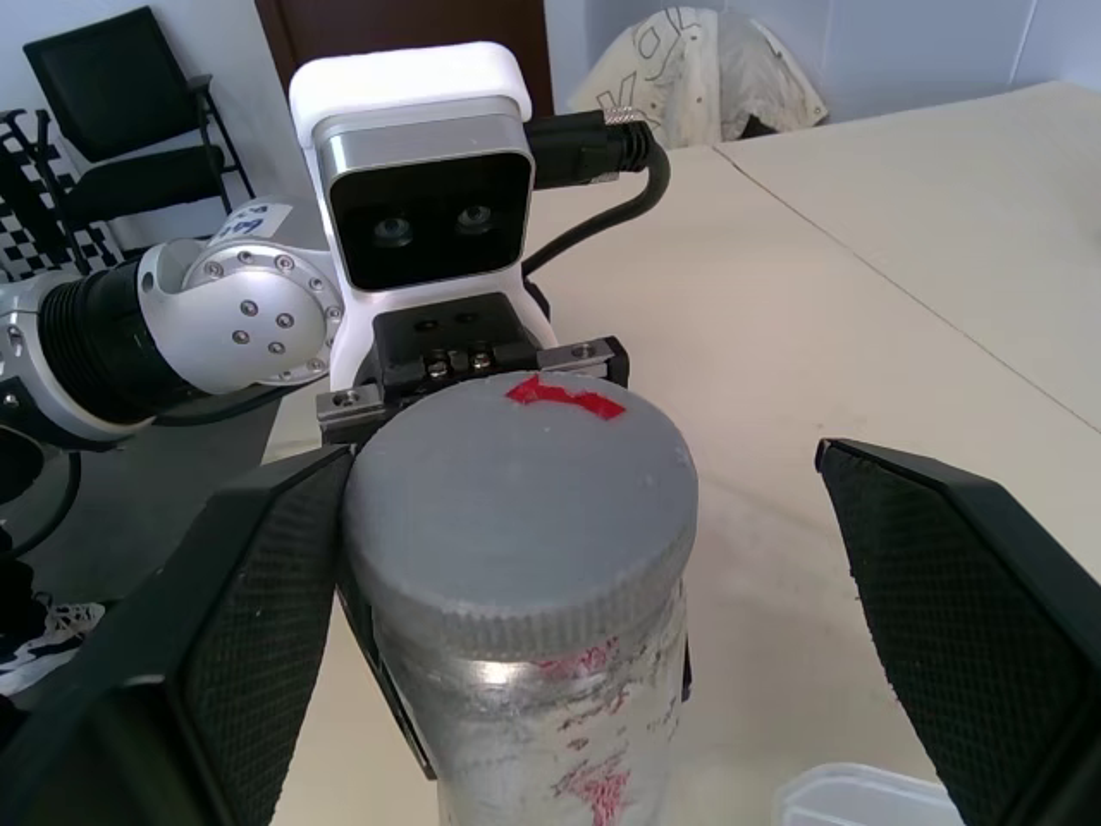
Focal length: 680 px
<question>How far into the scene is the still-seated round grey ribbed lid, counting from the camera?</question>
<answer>8.7 centimeters</answer>
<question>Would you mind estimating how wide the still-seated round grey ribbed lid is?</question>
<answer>4.6 centimeters</answer>
